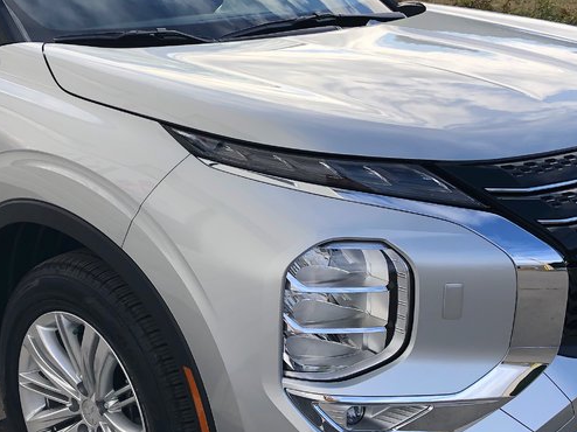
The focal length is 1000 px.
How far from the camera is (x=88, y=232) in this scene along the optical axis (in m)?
2.17

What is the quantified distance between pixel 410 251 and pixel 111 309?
26.5 inches

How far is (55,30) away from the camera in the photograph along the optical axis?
8.34ft

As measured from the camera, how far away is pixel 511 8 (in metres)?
11.0

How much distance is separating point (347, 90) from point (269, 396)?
70 centimetres

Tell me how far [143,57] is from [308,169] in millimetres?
639

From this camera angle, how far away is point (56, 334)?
237 cm

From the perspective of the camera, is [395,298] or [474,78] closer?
[395,298]

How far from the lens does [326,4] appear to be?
3.17 metres

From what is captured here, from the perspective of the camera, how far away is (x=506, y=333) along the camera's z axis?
6.38 ft

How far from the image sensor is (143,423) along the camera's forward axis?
2.17 meters

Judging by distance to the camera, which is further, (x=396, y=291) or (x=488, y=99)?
(x=488, y=99)

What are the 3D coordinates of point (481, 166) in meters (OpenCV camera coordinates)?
(0.38, -0.10, 2.01)

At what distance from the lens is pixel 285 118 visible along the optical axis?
2007mm

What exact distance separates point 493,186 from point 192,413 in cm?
76

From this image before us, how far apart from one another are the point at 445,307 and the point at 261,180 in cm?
42

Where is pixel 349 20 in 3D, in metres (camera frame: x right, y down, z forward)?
(0.18, -0.59, 3.03)

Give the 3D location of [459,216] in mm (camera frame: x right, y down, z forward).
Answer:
(322, 1, 1933)

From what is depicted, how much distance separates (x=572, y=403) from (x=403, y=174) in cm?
54

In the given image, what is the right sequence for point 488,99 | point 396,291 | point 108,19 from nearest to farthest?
point 396,291
point 488,99
point 108,19

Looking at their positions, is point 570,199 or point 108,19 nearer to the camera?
point 570,199

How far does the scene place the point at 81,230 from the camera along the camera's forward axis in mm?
2190

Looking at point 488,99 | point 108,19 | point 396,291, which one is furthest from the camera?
point 108,19
